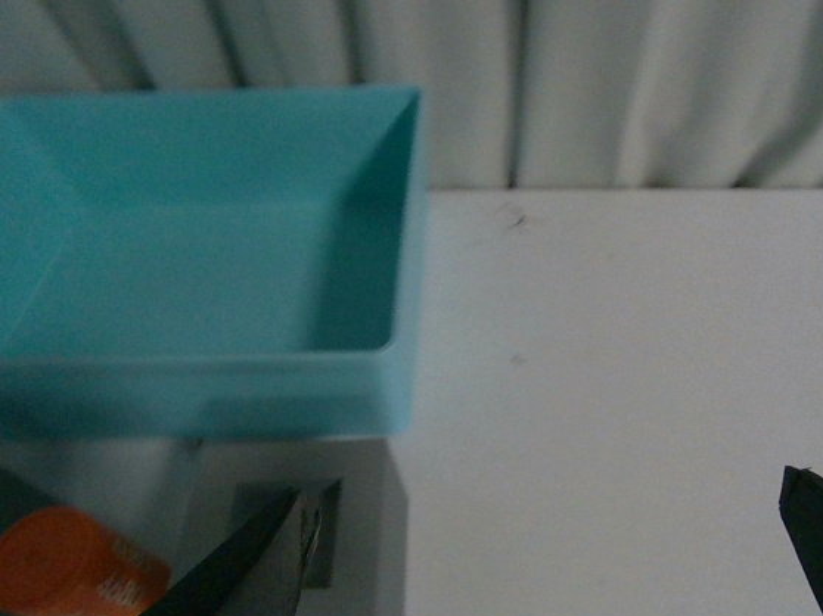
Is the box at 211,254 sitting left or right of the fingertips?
left

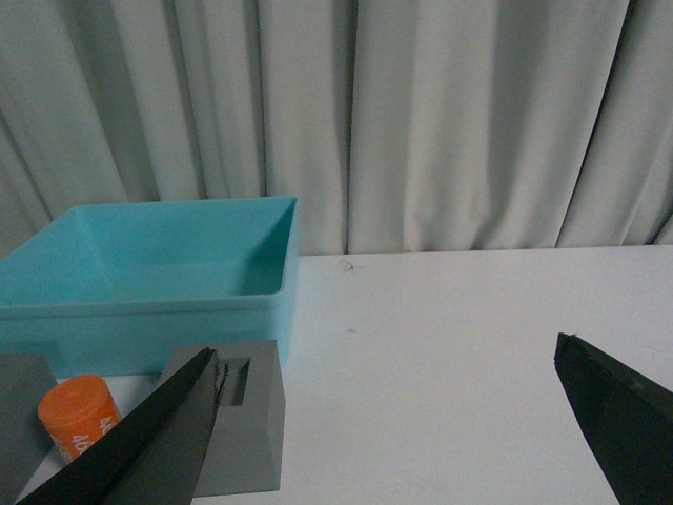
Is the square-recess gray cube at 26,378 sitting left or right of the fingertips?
left

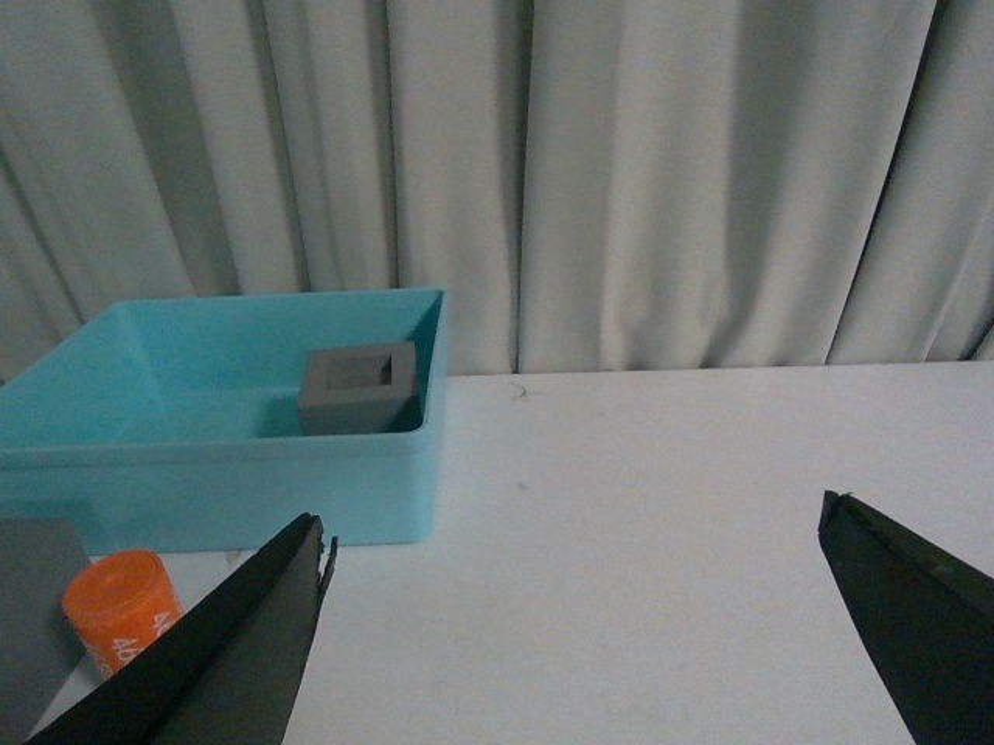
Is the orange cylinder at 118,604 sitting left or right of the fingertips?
left

